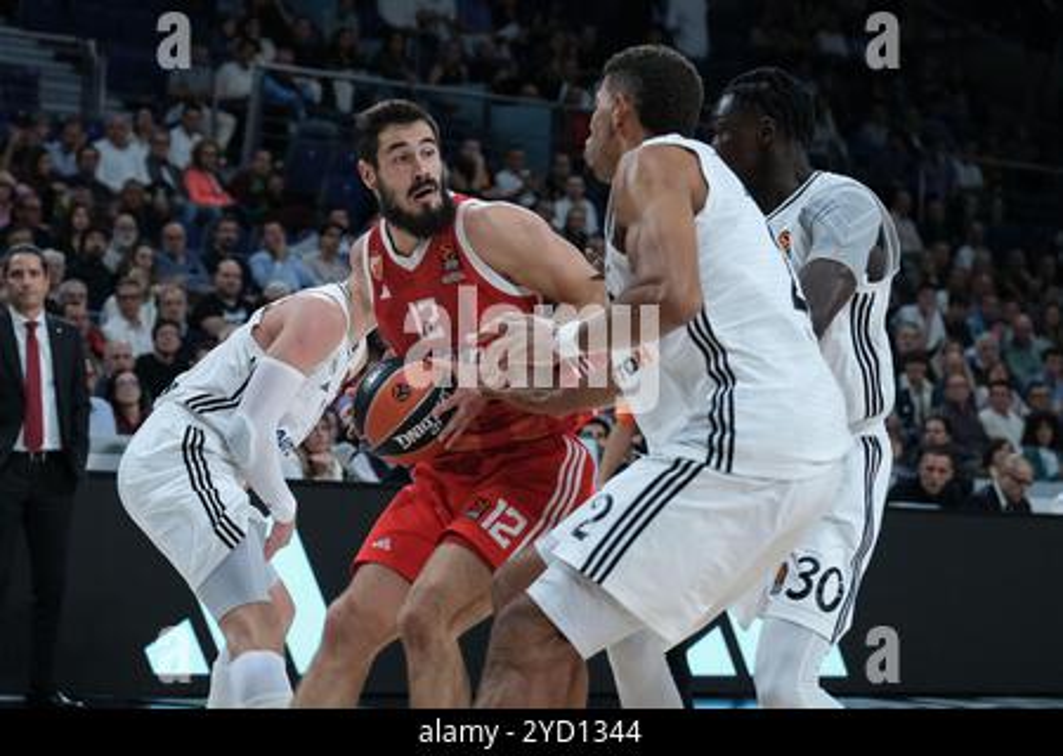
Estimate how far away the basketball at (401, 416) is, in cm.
513.3
